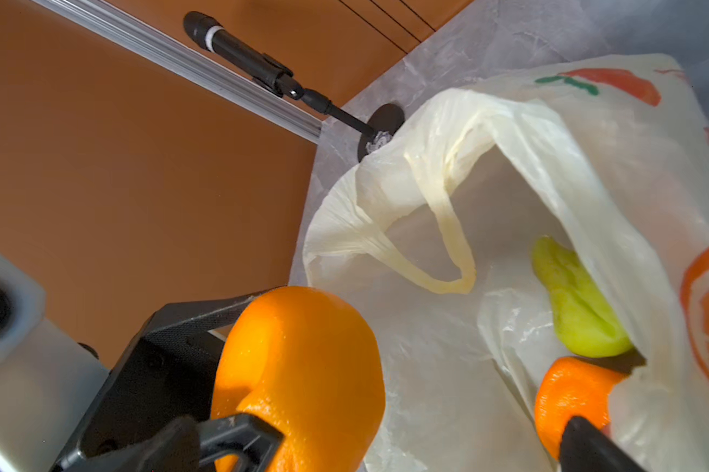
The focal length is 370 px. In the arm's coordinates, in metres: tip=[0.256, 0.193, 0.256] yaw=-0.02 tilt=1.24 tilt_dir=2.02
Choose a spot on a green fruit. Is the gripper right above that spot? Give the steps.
Green fruit: at (587, 325)
Going straight down, the gripper lands at: (689, 447)
Gap right in the image ≈ -0.015 m
Gap up in the image ≈ 0.064 m
Image right, in the arm's axes = (cos(yaw), sin(yaw)) = (cos(-0.02), sin(-0.02)) = (1.000, -0.020)
Image up, in the arm's axes = (-sin(yaw), cos(yaw)) = (0.020, 1.000)
Move = gap right × image right + gap up × image up = -0.015 × (1.000, -0.020) + 0.064 × (0.020, 1.000) = (-0.014, 0.064) m
New position = tip + move = (0.256, 0.193) + (-0.014, 0.064) = (0.242, 0.257) m
Distance to move = √((-0.014)² + 0.064²) = 0.066 m
Lined up (within 0.02 m)? 0.066 ≥ 0.02, so no
